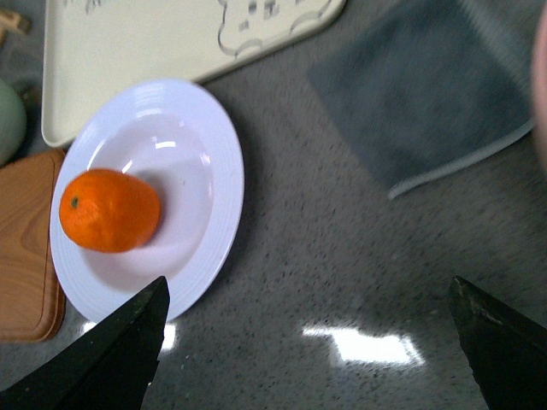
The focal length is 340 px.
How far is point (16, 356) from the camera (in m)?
0.371
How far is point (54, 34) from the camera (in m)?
0.459
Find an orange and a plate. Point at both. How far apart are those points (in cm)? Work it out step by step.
Orange: pixel (109, 211), depth ≈ 26.2 cm
Plate: pixel (218, 171), depth ≈ 27.1 cm
Gap in the image plane ≈ 8.8 cm
Depth gap = 27.1 - 26.2 = 0.9 cm
Total distance = sqrt(gap in the image plane^2 + depth gap^2) = sqrt(8.8^2 + 0.9^2) = 8.8 cm
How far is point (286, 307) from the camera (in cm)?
25.2
